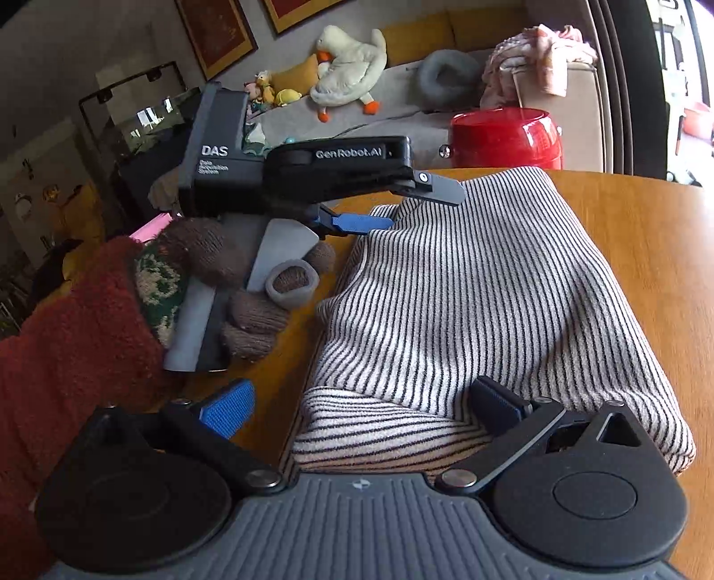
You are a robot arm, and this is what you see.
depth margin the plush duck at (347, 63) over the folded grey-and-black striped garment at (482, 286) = 1.26 metres
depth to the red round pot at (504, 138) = 0.53 metres
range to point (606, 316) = 0.13 metres
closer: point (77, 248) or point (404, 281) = Point (404, 281)
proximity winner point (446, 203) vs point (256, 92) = Point (446, 203)
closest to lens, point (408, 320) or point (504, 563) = Point (504, 563)
